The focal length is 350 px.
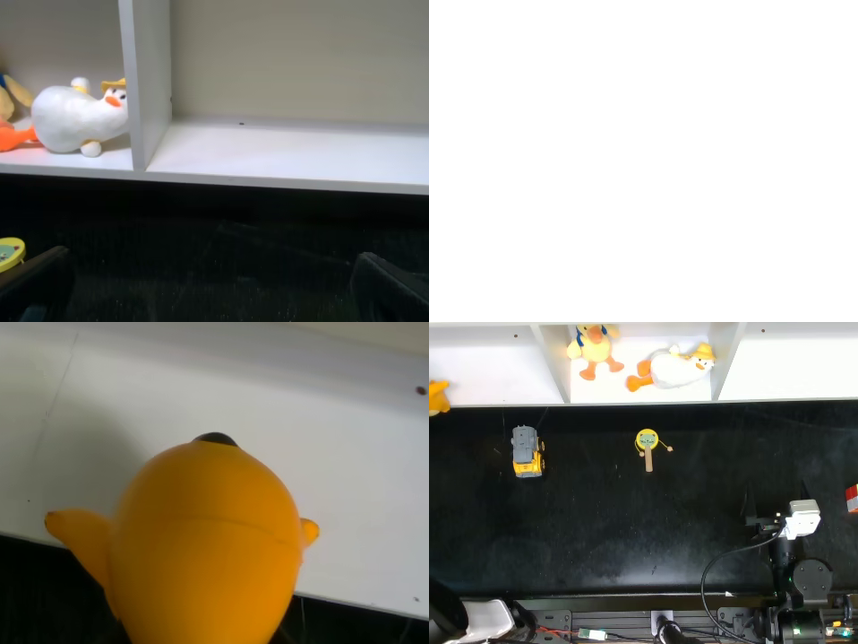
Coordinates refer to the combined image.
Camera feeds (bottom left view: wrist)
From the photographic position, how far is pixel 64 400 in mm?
224

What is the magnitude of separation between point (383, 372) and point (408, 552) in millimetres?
138

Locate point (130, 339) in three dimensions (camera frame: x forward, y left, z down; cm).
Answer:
(25.3, 6.2, -10.6)

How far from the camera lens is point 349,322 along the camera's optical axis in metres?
0.274

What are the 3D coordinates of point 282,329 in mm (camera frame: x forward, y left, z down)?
(281, -52, -120)

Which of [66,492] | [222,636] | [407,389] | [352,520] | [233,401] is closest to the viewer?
[222,636]

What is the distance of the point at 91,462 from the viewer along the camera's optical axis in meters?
0.210

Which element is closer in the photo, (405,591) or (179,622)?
(179,622)

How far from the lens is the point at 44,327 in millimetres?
244

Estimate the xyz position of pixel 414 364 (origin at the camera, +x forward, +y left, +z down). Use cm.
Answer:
(28.8, -15.3, -9.2)

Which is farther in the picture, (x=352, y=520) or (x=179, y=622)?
(x=352, y=520)

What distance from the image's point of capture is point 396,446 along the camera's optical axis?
25.2 cm

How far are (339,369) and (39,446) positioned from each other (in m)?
0.220

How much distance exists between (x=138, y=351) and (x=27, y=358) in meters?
0.077

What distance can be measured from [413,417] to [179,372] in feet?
0.556

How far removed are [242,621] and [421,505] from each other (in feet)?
0.693

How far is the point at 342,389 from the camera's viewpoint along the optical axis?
26.6 cm

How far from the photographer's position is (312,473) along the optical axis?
0.233 meters

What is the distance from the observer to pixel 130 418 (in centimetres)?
22.7

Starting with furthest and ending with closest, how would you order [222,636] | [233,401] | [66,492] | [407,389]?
[407,389] > [233,401] > [66,492] > [222,636]

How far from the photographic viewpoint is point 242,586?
69 millimetres

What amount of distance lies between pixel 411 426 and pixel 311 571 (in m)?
0.135
